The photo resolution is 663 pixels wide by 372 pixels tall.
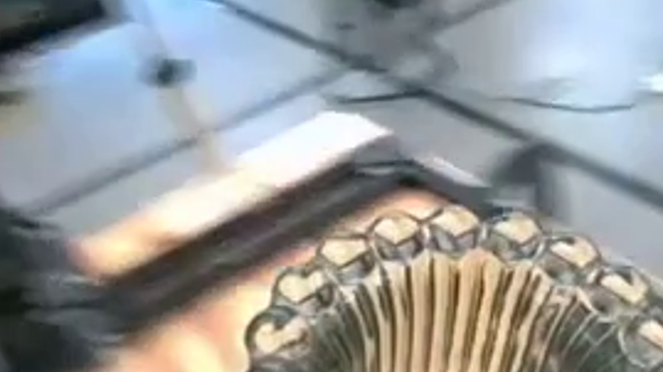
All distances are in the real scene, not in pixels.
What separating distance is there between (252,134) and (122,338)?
2.267m

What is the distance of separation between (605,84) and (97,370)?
2302 millimetres

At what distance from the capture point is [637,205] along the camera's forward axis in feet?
6.739

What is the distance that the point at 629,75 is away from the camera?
2.638m

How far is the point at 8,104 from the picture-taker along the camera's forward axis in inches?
140.10

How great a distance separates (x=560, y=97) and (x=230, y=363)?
2214mm

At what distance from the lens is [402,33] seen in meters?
2.927

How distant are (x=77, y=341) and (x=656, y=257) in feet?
5.164

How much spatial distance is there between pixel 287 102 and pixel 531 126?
37.54 inches

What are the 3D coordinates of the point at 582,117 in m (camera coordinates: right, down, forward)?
(0.777, -0.210, 2.484)

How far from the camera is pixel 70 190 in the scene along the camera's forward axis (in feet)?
9.051

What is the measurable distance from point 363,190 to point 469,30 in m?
2.605

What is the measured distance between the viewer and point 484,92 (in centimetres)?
277.6

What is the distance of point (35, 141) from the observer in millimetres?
3147

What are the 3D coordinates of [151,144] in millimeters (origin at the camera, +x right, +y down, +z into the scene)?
(-642, -144, 2901)

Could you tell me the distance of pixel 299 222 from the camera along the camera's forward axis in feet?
2.363

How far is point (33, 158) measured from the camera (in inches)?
118.78

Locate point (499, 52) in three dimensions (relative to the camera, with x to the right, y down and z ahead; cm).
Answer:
(62.1, -48.7, 301.0)

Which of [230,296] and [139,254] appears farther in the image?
[139,254]
